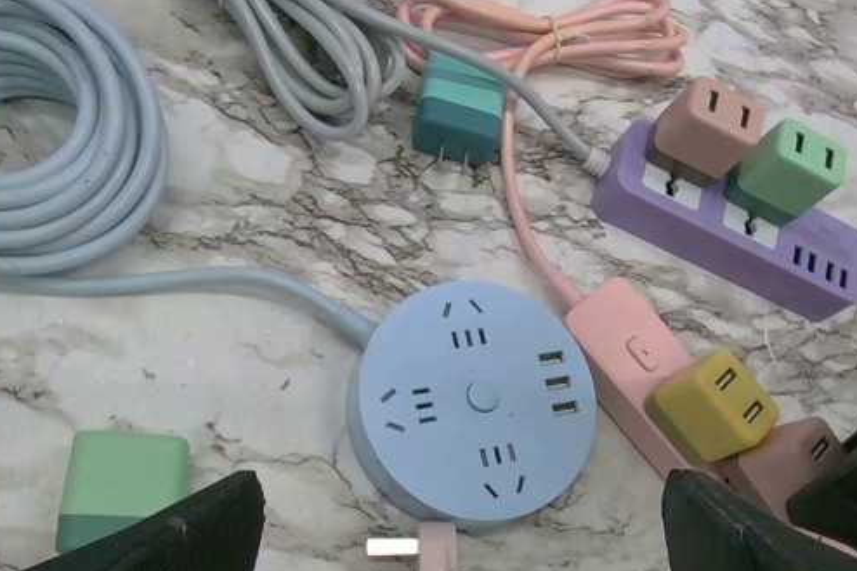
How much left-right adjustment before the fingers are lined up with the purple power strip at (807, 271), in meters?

Right 0.177m

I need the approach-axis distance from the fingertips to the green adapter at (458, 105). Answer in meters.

Around 0.259m

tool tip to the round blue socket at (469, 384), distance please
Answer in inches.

Around 7.0in

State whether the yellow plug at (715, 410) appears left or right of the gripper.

Right

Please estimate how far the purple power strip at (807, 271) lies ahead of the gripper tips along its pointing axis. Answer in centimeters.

Around 22.8cm

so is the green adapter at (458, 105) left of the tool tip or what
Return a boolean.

True

